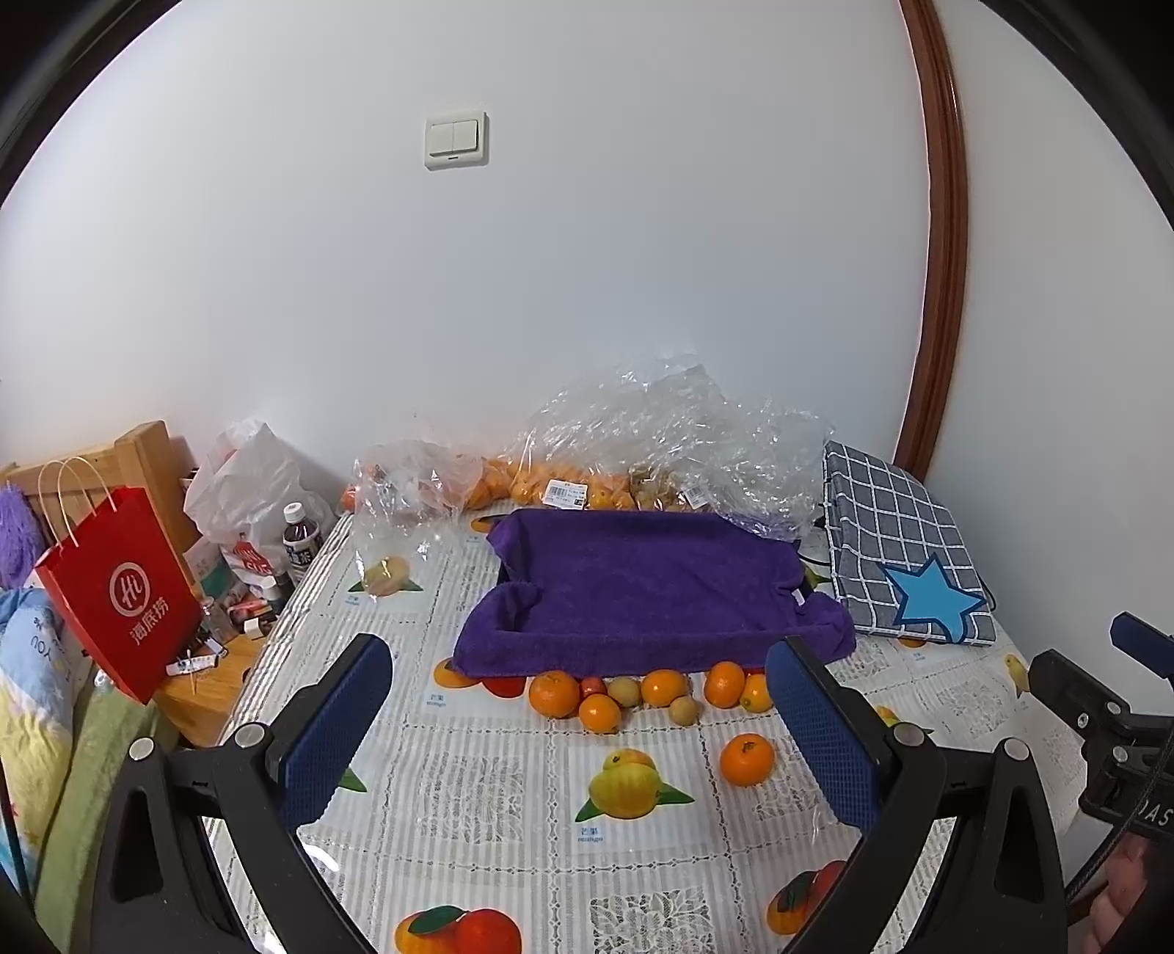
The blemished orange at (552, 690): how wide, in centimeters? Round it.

4 centimeters.

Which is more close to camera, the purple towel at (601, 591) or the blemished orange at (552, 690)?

The blemished orange.

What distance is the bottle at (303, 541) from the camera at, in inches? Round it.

21 inches.

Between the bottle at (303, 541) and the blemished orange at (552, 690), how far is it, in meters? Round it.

0.43 meters.

